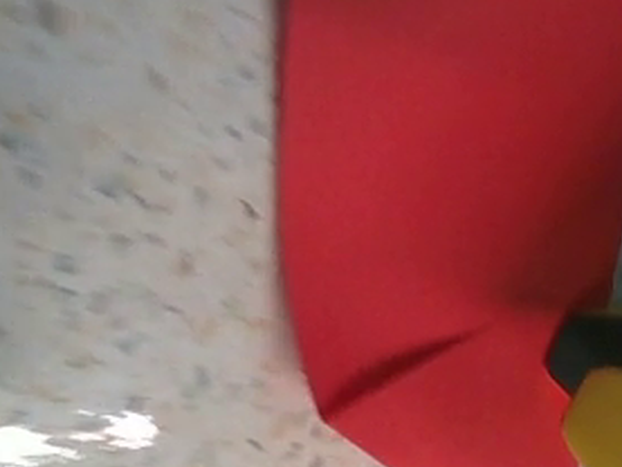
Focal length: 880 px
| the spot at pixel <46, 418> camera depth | 12 centimetres |
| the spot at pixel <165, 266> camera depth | 13 centimetres |
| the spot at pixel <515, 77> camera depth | 15 centimetres |
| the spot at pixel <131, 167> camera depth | 12 centimetres |
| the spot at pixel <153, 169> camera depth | 12 centimetres |
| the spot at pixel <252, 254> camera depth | 13 centimetres |
